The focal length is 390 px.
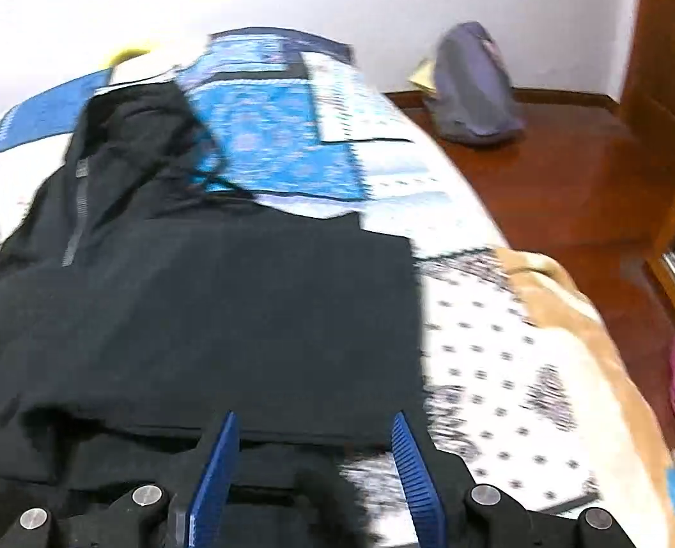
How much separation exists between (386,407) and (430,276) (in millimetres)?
116

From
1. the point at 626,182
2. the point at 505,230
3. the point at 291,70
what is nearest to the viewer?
the point at 291,70

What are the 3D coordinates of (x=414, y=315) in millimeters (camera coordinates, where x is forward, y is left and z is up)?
(243, -49, -25)

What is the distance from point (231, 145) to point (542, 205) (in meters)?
0.962

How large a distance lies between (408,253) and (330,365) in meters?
0.099

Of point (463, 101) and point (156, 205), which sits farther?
point (463, 101)

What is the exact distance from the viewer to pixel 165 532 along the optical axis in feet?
0.196

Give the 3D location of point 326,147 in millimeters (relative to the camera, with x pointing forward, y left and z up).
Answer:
(460, 12, 155)

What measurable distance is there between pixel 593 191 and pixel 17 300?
1469mm

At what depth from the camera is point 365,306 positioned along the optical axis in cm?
24.2

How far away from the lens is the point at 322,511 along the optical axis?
6.54 inches

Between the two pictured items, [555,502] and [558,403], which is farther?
[558,403]

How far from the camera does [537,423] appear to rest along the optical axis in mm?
194

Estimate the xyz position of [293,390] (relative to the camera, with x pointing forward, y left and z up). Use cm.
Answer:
(20.7, 2.4, -6.4)

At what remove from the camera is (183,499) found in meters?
0.067

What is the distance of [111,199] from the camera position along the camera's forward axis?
0.330 m

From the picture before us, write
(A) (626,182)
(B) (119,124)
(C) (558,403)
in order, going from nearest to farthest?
(C) (558,403) → (B) (119,124) → (A) (626,182)

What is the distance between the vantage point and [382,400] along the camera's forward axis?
0.208 metres

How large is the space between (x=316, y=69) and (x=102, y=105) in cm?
32.2

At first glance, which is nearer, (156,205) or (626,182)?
(156,205)

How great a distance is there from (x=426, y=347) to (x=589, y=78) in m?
1.933

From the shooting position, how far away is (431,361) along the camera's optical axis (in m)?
0.237

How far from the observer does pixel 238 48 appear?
0.587 m
